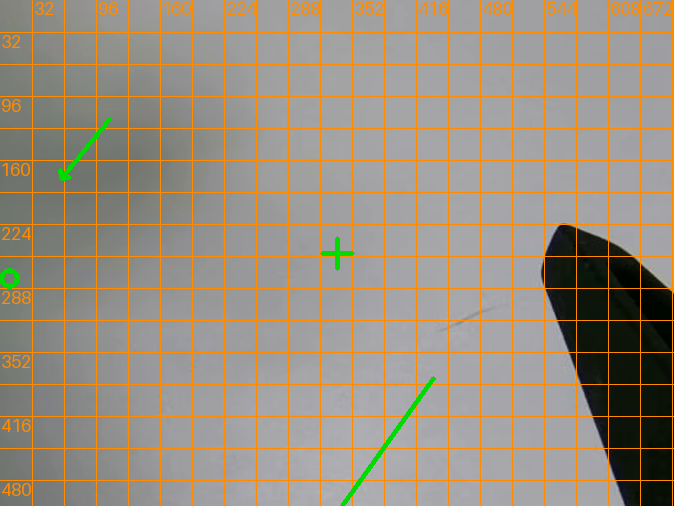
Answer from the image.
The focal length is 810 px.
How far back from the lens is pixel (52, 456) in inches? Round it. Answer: 11
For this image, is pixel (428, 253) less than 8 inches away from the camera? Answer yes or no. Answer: No.
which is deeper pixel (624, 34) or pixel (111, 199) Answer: pixel (624, 34)
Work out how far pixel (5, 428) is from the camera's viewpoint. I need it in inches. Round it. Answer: 11
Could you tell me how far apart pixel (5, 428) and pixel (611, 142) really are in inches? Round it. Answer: 10
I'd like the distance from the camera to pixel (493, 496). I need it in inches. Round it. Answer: 13
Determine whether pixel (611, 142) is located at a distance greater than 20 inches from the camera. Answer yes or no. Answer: No.
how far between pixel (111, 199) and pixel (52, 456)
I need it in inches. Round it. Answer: 4
